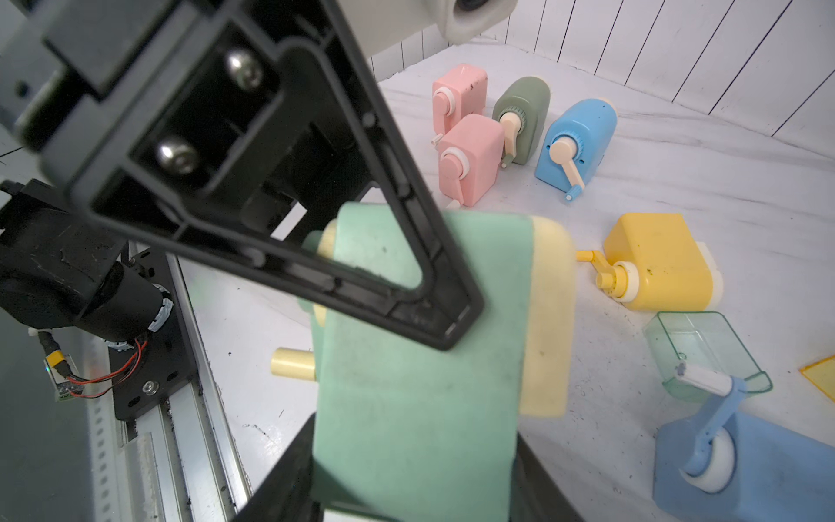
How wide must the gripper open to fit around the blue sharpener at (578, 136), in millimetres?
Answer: 66 millimetres
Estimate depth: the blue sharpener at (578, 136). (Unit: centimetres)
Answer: 31.4 centimetres
